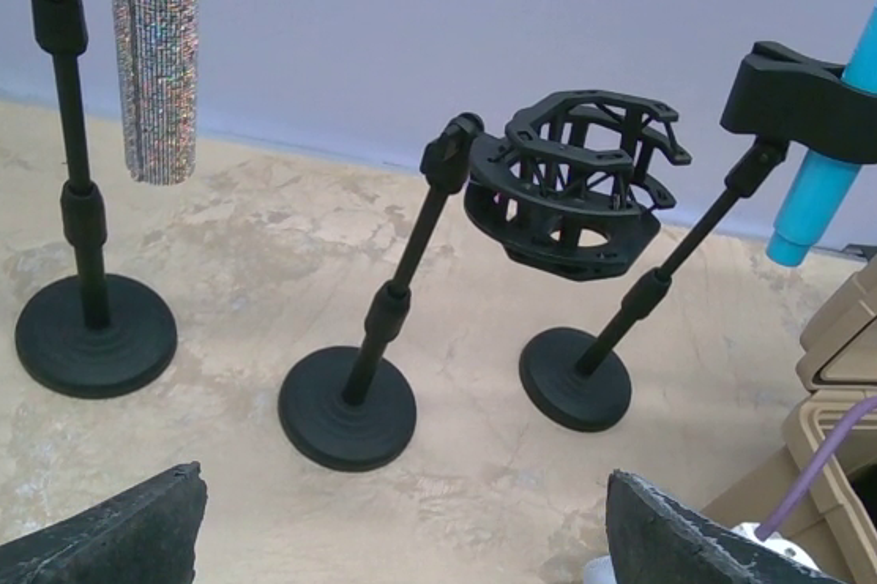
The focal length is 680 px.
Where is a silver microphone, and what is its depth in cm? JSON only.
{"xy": [169, 54], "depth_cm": 33.1}
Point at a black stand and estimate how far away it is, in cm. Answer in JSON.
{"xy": [95, 330], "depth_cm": 49.5}
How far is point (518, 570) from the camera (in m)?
0.51
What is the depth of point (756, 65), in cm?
38.8
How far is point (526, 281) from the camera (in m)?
0.70
